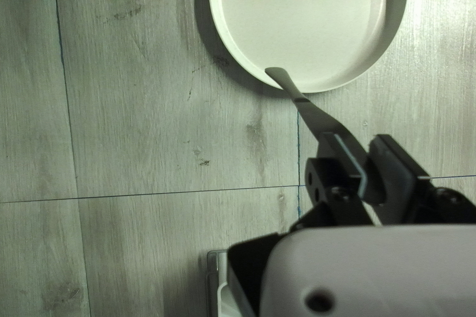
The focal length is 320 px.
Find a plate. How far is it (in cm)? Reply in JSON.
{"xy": [307, 35], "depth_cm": 42.1}
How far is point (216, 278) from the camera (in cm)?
46.1
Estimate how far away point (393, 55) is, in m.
0.432
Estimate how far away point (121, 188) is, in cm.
43.8
